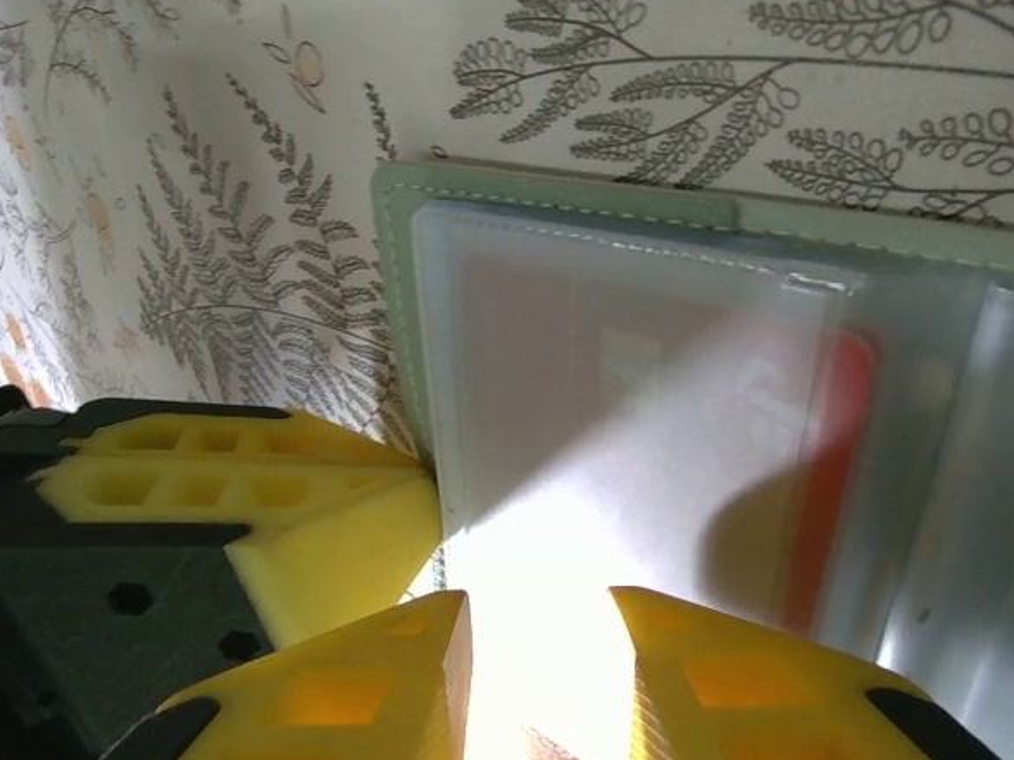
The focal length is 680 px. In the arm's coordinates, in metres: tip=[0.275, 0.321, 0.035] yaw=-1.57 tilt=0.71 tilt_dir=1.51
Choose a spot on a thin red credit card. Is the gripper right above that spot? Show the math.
Thin red credit card: at (845, 452)
Where the gripper would land: (592, 574)
Gap right in the picture ≈ 0.032 m
Gap up in the picture ≈ 0.033 m
Picture right, in the arm's axes = (cos(yaw), sin(yaw)) = (cos(-1.57), sin(-1.57)) = (0.001, -1.000)
Picture up, in the arm's axes = (-sin(yaw), cos(yaw)) = (1.000, 0.001)
Move = gap right × picture right + gap up × picture up = 0.032 × (0.001, -1.000) + 0.033 × (1.000, 0.001) = (0.033, -0.032) m
Target = tip + move = (0.275, 0.321) + (0.033, -0.032) = (0.308, 0.289) m
Distance to move = √(0.033² + (-0.032)²) = 0.046 m
Lined up (within 0.02 m)? 0.046 ≥ 0.02, so no
